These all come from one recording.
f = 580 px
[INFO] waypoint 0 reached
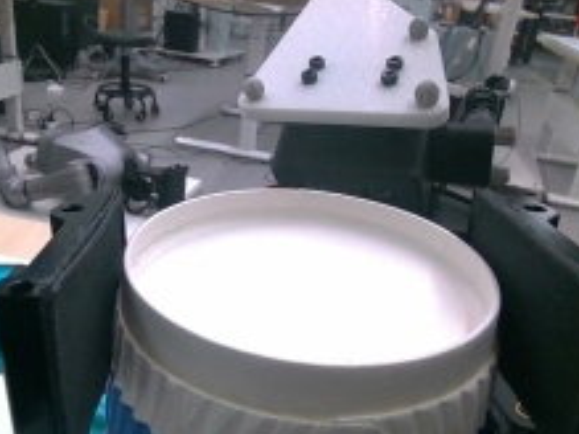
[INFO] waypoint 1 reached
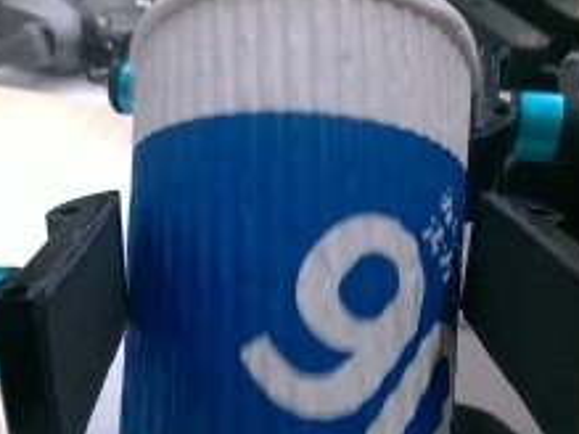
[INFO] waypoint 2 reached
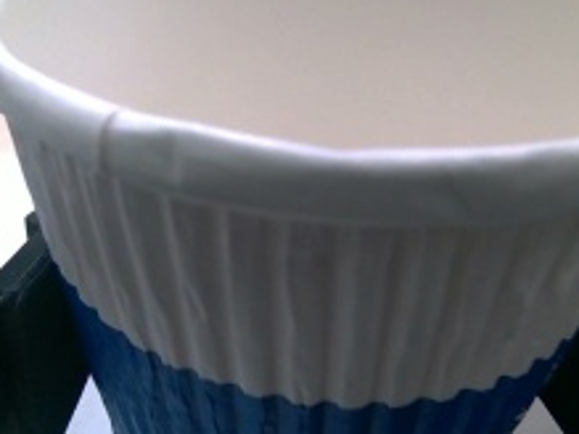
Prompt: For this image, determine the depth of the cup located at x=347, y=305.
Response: 0.05 m

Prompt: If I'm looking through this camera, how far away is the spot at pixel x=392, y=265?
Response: 0.05 m

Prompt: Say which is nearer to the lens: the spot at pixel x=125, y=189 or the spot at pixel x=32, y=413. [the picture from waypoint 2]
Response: the spot at pixel x=125, y=189

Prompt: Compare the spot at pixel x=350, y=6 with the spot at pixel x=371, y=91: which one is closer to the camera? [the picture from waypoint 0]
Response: the spot at pixel x=371, y=91

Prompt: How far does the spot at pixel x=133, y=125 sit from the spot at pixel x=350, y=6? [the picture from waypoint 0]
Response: 3.03 m

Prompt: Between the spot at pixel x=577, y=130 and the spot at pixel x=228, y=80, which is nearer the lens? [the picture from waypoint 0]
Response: the spot at pixel x=577, y=130

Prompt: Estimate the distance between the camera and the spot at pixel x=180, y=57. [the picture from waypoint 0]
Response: 4.64 m

